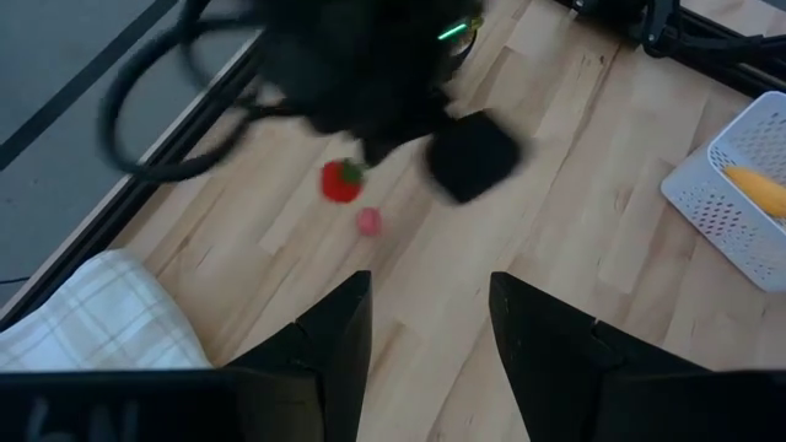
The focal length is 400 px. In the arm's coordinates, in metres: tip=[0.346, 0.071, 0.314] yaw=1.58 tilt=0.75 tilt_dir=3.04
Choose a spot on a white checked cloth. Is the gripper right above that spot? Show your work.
White checked cloth: pixel (111, 324)
Where the gripper would land: (376, 365)
Error right in the picture ~ -0.236 m
Error up in the picture ~ 0.028 m
Picture right, in the arm's axes = (cos(yaw), sin(yaw)) = (cos(1.58), sin(1.58)) = (-0.009, 1.000)
Picture up, in the arm's axes = (-sin(yaw), cos(yaw)) = (-1.000, -0.009)
Move = error right * picture right + error up * picture up = -0.236 * (-0.009, 1.000) + 0.028 * (-1.000, -0.009) = (-0.026, -0.236) m
Target = tip + move = (0.346, 0.071) + (-0.026, -0.236) = (0.320, -0.165) m
Length of the move = sqrt((-0.026)**2 + (-0.236)**2) = 0.237 m
Lined up (within 0.02 m)? 0.237 >= 0.02, so no
